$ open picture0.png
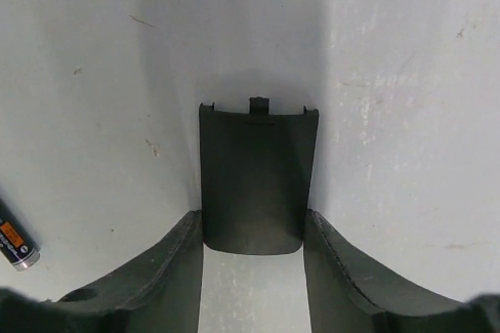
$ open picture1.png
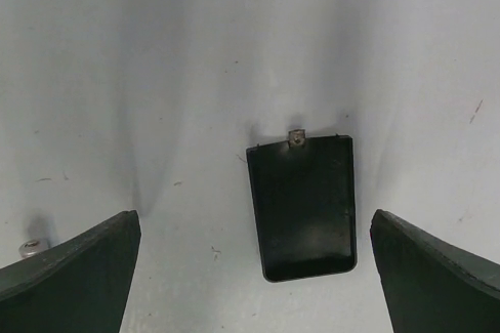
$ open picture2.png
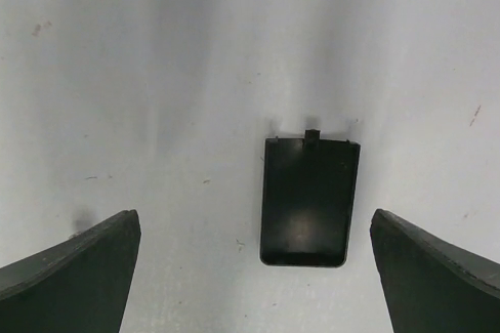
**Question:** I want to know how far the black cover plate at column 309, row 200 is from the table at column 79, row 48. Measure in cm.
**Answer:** about 11.1 cm

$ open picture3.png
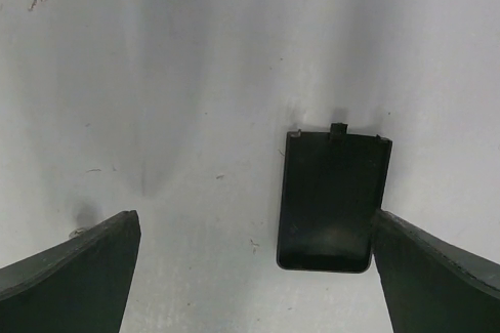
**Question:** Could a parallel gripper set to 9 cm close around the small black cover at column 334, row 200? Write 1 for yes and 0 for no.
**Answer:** 1

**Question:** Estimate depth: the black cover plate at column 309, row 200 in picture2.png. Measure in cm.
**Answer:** about 17.3 cm

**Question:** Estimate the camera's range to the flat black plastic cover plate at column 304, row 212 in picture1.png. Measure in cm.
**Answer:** about 15.8 cm

